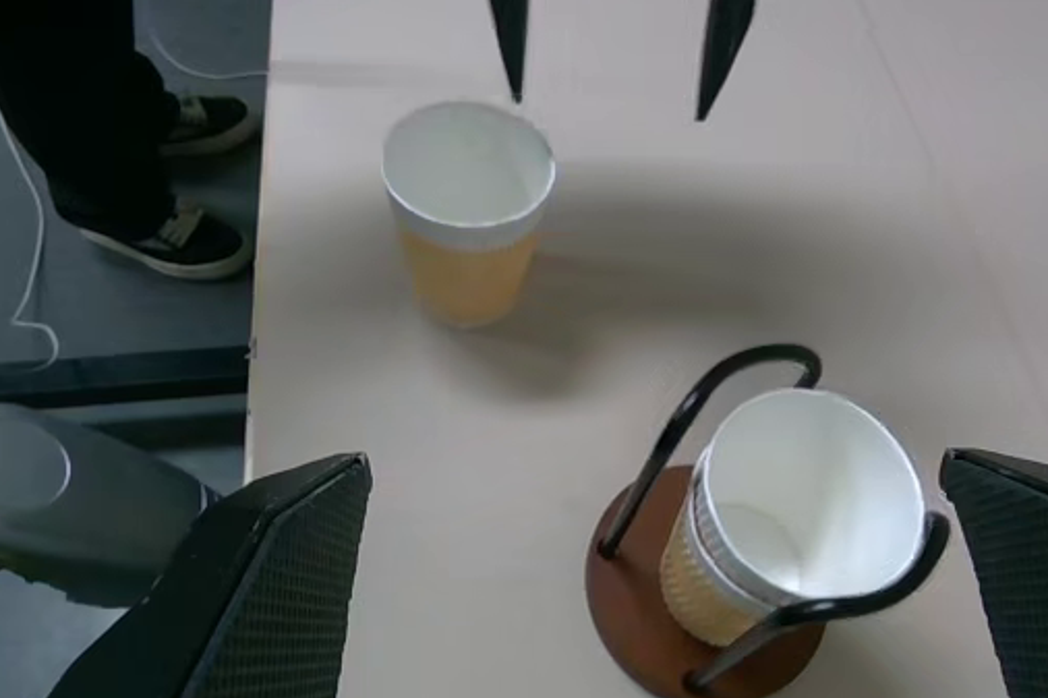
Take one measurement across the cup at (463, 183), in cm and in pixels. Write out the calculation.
Real span: about 9.3 cm
Opposite edges: (427, 308), (486, 105)
Span in pixels = sqrt((486 - 427)^2 + (308 - 105)^2) = 211 px
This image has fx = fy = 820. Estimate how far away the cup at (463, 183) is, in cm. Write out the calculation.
Distance = focal length * real span / span in pixels = 820 * 9.3 / 211 = 36.1 cm
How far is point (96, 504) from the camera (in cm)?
44.0
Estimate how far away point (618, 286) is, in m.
0.421
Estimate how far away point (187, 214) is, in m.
1.327
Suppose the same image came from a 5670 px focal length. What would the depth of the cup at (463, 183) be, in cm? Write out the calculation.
Distance = focal length * real span / span in pixels = 5670 * 9.3 / 211 = 249.9 cm
